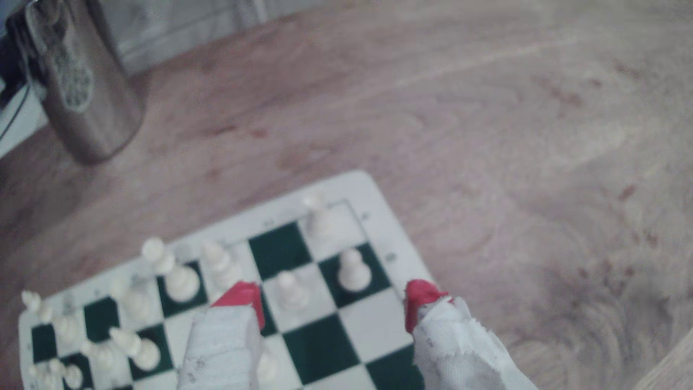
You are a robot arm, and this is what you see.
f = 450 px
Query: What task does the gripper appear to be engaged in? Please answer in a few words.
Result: Moving pieces on a board
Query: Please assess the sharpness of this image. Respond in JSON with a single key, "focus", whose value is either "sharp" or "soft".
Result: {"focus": "soft"}
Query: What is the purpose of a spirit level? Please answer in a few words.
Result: Checking whether a surface is level
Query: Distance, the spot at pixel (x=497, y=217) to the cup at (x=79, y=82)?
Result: Approximately 36.4cm
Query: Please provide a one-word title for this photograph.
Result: Chess
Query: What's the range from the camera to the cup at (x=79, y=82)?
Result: Approximately 30.2cm
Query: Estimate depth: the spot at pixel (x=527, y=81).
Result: Approximately 38.4cm
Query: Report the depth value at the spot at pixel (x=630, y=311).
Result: Approximately 23.8cm
